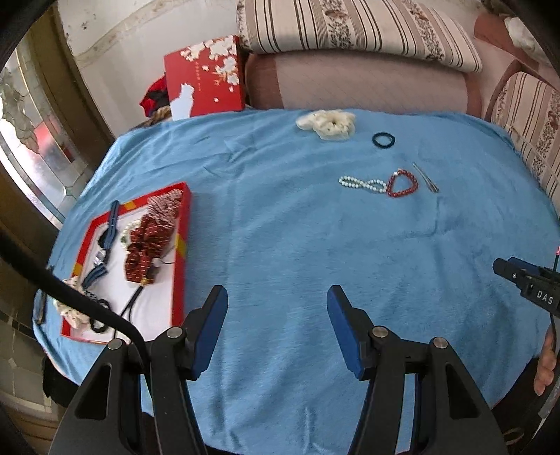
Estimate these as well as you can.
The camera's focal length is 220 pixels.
Give the range difference of the spot at 418,115 relative to the spot at 145,298.
About 21.8 cm.
Tell me how far into the scene the spot at 338,352 sits, measured from the camera.
18.9 cm or so.
What's the distance to the spot at 255,210 from the camera position?
Close to 31.6 cm.
Need depth of the spot at 105,190 from the camera.
Estimated at 44.3 cm.
Along the viewing direction, how far away is the spot at 330,239?
Its depth is about 27.3 cm.
